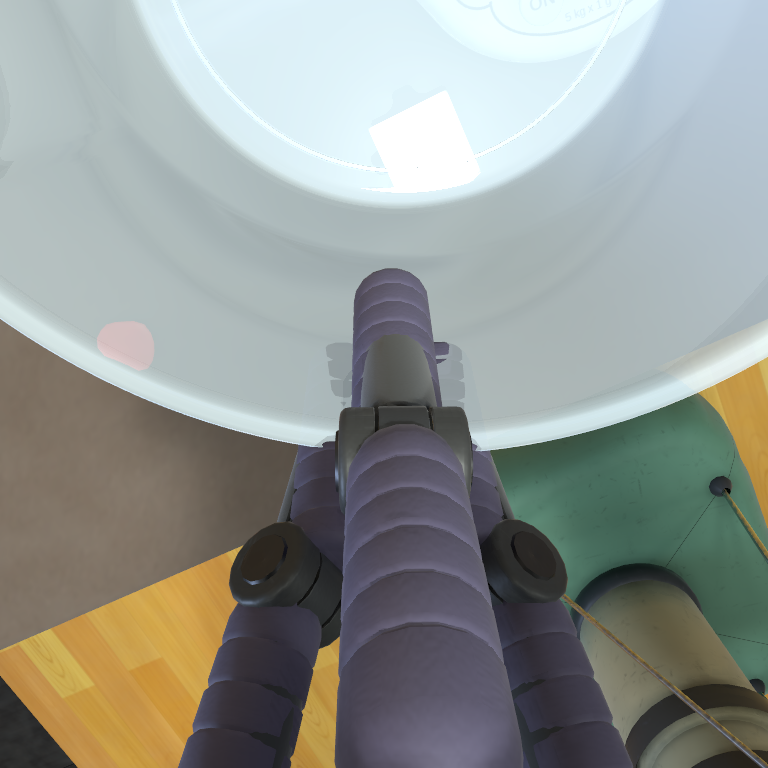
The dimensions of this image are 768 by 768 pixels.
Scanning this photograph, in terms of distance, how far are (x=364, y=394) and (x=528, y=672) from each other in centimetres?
4.3

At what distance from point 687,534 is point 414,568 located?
3.157 ft

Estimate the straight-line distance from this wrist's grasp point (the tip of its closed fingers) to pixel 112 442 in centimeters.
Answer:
19.3

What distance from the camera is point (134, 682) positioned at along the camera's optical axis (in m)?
1.224

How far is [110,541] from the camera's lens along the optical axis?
30.2cm

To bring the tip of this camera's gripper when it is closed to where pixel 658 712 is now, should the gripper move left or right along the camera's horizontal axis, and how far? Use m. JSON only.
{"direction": "right", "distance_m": 0.283}

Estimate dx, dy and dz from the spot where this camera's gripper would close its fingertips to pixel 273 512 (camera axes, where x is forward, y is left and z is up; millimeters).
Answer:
(168, 49, -56)

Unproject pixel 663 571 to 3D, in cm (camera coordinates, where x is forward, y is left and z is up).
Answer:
(91.9, -36.8, -24.7)

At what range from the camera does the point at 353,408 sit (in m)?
0.088

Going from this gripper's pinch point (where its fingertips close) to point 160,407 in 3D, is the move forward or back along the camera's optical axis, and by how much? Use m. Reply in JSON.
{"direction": "forward", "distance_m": 0.150}

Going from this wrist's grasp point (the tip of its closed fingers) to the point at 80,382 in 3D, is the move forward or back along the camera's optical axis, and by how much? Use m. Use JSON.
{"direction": "forward", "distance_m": 0.146}

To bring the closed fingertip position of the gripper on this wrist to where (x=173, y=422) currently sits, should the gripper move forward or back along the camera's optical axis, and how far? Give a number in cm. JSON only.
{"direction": "forward", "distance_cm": 15.3}

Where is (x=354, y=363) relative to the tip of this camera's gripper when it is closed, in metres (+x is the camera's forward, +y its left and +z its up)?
(-0.018, 0.006, 0.002)

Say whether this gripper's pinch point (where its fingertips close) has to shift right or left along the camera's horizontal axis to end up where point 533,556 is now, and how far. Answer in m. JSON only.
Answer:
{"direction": "right", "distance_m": 0.021}

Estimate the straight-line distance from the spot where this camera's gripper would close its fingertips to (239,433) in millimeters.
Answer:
168

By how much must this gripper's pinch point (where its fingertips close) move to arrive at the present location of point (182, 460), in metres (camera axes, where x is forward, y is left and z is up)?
(0.159, 0.085, -0.033)

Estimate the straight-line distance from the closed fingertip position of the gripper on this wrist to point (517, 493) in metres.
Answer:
0.805

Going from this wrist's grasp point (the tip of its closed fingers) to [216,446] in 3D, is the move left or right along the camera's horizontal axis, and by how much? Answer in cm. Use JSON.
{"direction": "left", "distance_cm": 7.1}

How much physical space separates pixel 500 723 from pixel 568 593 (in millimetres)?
964

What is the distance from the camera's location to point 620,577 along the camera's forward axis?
910 millimetres
